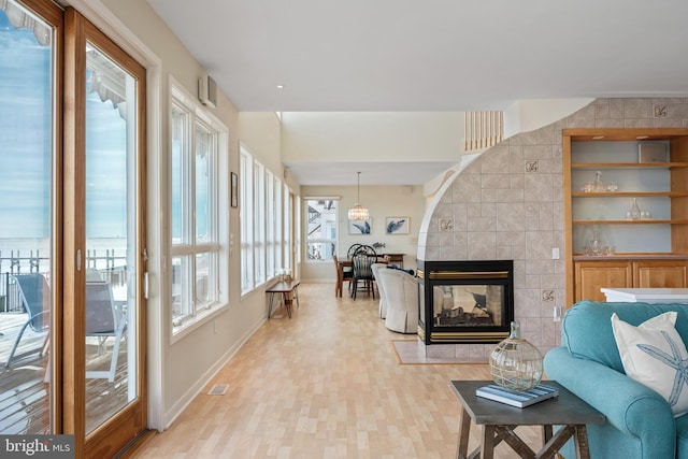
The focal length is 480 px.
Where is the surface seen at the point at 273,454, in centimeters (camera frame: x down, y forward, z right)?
(123, 263, -39)

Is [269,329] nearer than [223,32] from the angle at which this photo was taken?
No

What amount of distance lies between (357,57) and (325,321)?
4097mm

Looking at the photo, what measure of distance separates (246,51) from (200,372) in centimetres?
251

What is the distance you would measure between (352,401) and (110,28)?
9.19 ft

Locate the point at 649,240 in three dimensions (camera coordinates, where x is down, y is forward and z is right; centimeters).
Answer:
(11, 512, 326)

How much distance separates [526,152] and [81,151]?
4.11 metres

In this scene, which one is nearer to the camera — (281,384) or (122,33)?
(122,33)

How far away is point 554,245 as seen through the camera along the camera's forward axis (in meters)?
4.89

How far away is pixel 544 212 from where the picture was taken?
490cm

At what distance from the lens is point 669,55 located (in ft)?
12.2

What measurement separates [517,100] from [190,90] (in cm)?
323

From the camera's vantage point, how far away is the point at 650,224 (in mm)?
5078

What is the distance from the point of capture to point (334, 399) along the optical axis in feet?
11.6

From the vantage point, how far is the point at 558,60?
3785 mm

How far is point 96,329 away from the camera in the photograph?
2.41 m

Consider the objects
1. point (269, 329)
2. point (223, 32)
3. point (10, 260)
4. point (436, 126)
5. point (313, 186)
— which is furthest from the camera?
point (313, 186)

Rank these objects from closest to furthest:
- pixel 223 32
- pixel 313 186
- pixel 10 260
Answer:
pixel 10 260
pixel 223 32
pixel 313 186

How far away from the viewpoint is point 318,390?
12.3ft

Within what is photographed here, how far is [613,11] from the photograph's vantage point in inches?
116

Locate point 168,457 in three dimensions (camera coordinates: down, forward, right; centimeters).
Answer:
(124, 260, -95)

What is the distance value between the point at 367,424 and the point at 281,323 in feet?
12.5

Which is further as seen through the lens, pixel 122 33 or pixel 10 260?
pixel 122 33
